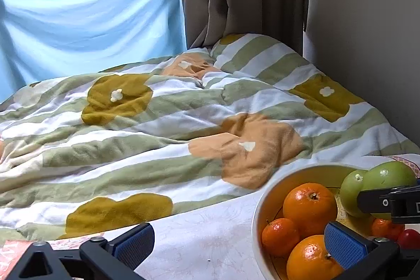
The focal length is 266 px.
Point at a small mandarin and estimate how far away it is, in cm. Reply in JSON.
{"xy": [278, 236], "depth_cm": 24.4}
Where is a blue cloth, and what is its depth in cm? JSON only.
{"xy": [76, 13], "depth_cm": 97.1}
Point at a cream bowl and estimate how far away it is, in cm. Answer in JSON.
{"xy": [261, 212], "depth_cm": 27.0}
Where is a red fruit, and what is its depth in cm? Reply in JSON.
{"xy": [410, 239], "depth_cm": 22.4}
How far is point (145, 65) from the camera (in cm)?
105.6
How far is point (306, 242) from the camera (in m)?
0.225
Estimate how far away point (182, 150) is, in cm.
64.0
